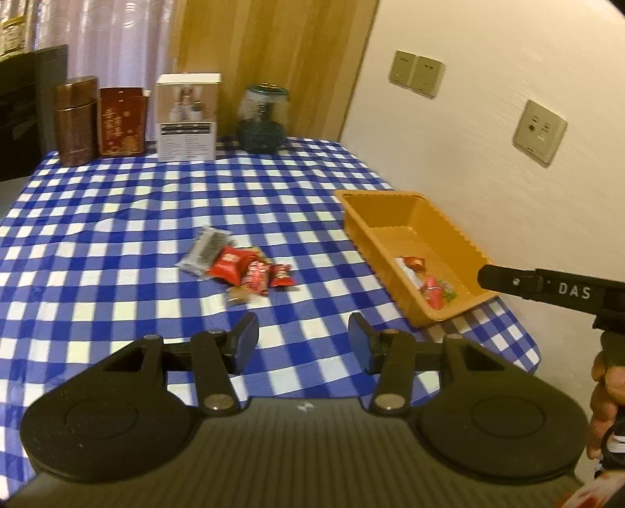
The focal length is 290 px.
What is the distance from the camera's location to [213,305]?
33.1 centimetres

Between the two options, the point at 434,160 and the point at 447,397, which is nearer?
the point at 447,397

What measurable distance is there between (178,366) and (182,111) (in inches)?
22.80

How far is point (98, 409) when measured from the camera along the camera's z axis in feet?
0.15

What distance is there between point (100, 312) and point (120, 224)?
174 millimetres

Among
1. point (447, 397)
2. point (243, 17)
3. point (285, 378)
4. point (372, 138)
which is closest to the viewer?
point (447, 397)

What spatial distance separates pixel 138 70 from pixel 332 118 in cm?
107.4

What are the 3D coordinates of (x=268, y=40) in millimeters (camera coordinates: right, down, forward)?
(-88, -521, 596)

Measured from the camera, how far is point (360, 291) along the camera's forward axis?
39.7cm

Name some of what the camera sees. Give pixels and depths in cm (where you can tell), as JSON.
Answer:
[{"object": "glass jar", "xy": [264, 117]}, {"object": "white box", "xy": [188, 117], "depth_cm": 53.3}, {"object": "orange tray", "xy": [375, 195], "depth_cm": 50.1}]

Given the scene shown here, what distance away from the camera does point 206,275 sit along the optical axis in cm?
35.5

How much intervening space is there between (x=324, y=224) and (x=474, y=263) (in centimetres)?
27.3

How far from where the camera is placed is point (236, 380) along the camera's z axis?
263mm

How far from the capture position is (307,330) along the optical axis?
1.085 feet

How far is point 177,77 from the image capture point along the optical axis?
0.51m

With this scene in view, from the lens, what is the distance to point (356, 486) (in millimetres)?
37

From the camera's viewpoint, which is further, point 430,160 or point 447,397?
point 430,160

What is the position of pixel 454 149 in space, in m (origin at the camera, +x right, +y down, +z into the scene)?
(0.307, -0.199, 0.513)
